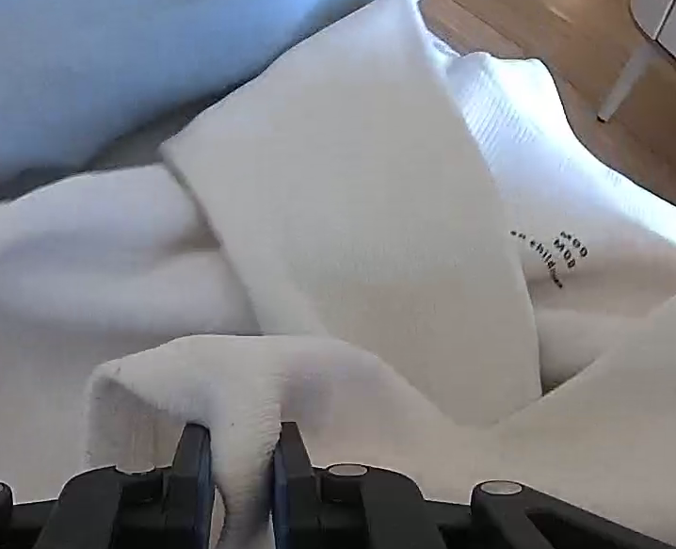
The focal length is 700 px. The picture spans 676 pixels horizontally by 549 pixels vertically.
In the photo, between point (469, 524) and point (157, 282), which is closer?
point (469, 524)

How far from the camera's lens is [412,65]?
30.0cm

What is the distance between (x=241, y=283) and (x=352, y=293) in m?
0.040

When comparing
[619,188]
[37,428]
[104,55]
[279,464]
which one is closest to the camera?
[279,464]

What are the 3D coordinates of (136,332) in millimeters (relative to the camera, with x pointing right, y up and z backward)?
(-66, -20, -227)

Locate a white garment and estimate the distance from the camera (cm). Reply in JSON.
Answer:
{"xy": [353, 247], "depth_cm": 25.8}

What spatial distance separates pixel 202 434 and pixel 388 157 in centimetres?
18.1

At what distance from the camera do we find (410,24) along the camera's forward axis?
31.1cm

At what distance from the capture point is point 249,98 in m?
0.291

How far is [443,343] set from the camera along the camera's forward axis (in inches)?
9.93

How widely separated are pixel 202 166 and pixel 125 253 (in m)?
0.050

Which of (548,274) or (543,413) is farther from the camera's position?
(548,274)

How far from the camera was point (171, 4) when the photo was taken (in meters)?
0.298

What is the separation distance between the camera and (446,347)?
0.827 ft

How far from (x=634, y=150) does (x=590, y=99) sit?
0.384ft

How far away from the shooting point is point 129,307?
22.5cm

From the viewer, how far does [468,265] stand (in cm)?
26.3

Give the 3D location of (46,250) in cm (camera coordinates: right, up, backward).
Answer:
(-9.0, 0.8, -20.6)
